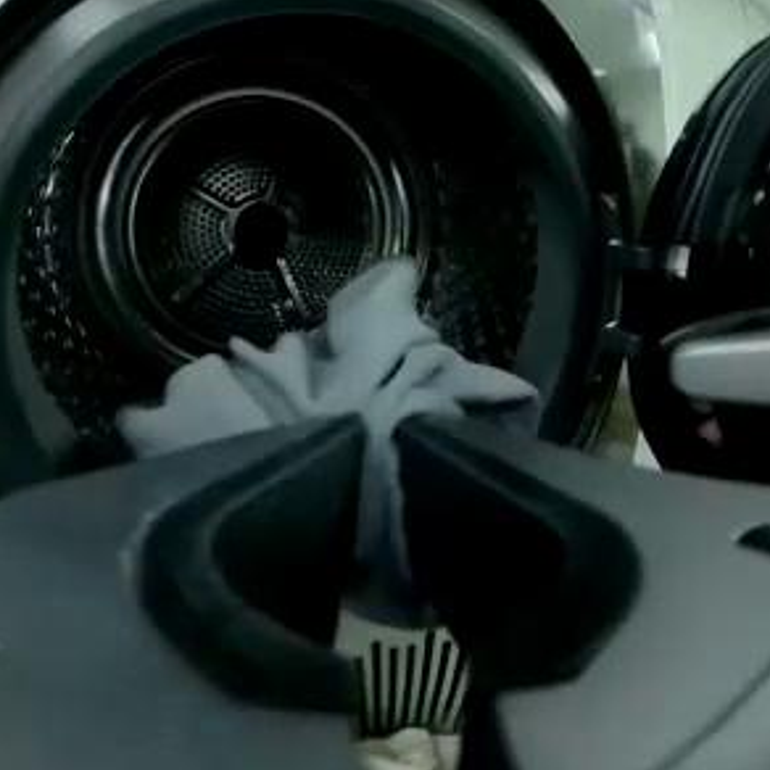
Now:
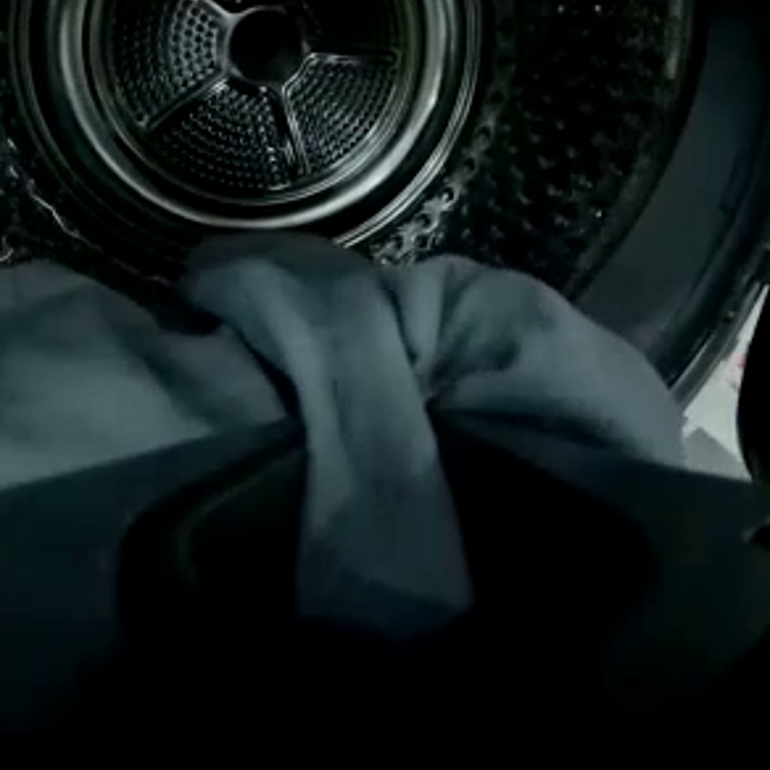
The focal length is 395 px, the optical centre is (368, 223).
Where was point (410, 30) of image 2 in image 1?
[370, 197]
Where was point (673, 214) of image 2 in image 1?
[542, 319]
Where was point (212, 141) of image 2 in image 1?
[229, 305]
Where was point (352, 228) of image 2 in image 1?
hidden
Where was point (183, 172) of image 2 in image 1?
[209, 333]
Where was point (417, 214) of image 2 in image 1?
hidden
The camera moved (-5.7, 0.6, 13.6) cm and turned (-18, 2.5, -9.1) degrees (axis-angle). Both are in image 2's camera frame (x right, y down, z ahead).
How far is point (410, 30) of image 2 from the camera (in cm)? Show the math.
Match in image 1: (370, 197)
Lens distortion: too large to triangulate
Estimated depth: about 50.5 cm
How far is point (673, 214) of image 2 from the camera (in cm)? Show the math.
Match in image 1: (542, 319)
Lens distortion: too large to triangulate
Estimated depth: about 21.1 cm
